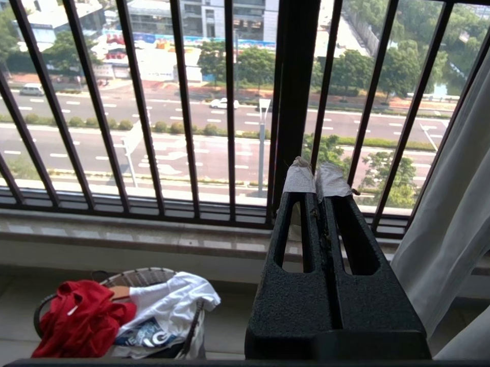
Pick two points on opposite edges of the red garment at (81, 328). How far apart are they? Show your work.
Real size ≈ 17.4 cm
Edges: (48, 309), (111, 346)
Apparent size = sqrt((111 - 48)^2 + (346 - 309)^2) = 73 px
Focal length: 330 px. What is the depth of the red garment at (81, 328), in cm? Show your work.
Depth = focal length * real size / apparent size = 330 * 17.4 / 73 = 78.7 cm
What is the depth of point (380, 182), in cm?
112.8
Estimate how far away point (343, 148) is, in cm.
104.2
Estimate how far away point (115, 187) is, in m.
1.175
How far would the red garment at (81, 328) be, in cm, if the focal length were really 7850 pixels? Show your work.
Depth = focal length * real size / apparent size = 7850 * 17.4 / 73 = 1871.1 cm
